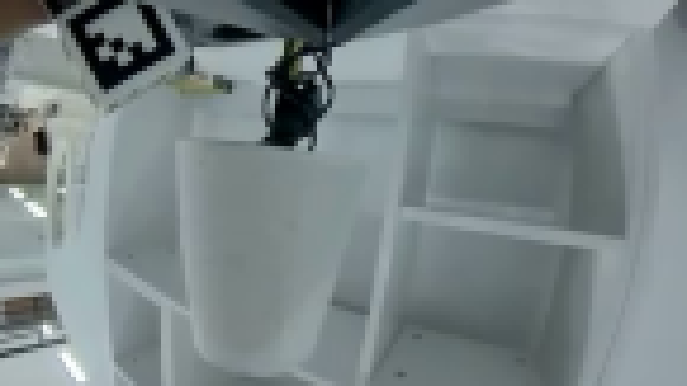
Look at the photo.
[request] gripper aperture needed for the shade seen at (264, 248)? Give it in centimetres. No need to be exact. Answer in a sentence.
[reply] To fit around the shade seen at (264, 248), the fingers should spread 11 centimeters.
